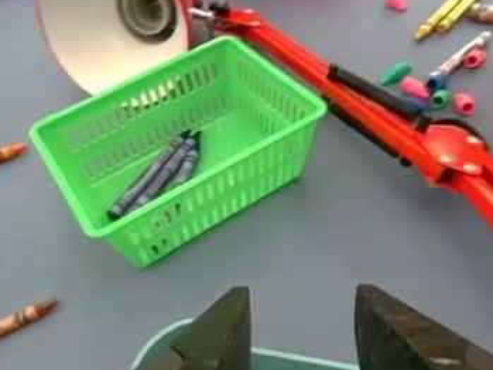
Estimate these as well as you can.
[request] Suppose the picture is rotated 270 degrees counterclockwise. Is the grey-blue crayon at <120, 202> then in the bottom or top half?
[reply] top
[request] If this photo were printed on clear film and viewed from the front, would the adjacent brown crayon at <36, 311> be on the left or right of the grey-blue crayon at <120, 202>?
[reply] left
